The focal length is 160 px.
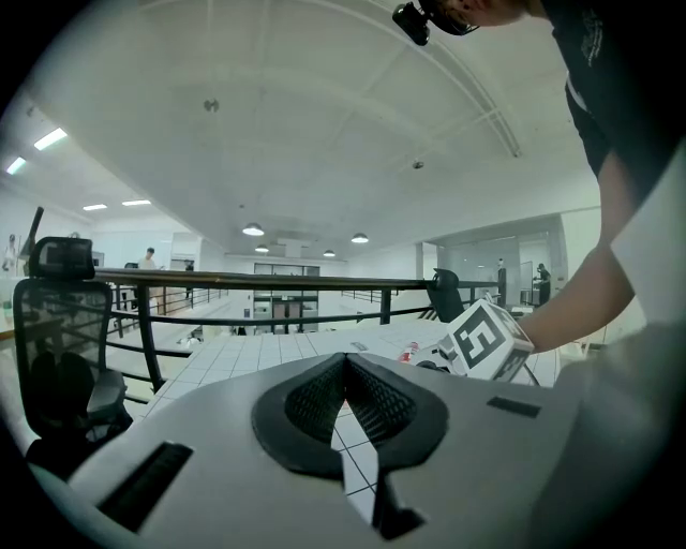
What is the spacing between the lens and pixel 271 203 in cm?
420.1

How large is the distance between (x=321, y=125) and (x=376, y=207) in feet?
9.52

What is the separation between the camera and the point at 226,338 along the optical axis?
0.53 meters

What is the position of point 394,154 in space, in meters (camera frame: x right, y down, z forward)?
(1.010, -2.357, 2.706)

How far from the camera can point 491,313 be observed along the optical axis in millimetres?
136

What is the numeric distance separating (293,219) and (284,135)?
3.11 metres

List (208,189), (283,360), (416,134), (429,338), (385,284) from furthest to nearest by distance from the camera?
(208,189) → (416,134) → (385,284) → (429,338) → (283,360)

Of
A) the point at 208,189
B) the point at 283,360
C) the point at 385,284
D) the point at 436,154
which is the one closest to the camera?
the point at 283,360

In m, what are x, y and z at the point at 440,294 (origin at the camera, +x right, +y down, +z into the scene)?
(0.679, 0.145, 1.043)

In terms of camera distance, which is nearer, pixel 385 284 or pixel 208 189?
pixel 385 284

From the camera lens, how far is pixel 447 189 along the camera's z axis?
3160 mm

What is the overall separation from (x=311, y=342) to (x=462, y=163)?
418.7 centimetres

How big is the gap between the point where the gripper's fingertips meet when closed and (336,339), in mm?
564

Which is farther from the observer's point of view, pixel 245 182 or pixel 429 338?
pixel 245 182

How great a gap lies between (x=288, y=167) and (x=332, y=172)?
38.06 inches

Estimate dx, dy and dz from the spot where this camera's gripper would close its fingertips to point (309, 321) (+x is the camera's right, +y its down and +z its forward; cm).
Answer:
(-19.4, 20.2, 73.2)

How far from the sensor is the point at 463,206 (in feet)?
9.63

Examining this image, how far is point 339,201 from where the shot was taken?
14.287ft

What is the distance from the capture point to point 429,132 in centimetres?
206.1

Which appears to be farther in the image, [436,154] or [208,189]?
[208,189]

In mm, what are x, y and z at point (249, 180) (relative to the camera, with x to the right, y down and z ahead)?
(-2224, -2195, 3184)

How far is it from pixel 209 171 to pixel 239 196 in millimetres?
1127

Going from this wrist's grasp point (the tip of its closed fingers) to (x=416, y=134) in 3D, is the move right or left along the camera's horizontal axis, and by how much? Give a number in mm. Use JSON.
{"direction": "right", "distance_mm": 1251}

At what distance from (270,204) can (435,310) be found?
15.830 ft

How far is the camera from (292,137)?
2301mm

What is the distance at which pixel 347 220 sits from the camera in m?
5.39

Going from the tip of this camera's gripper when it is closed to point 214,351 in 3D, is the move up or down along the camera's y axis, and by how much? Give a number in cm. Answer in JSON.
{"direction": "down", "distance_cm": 19.5}
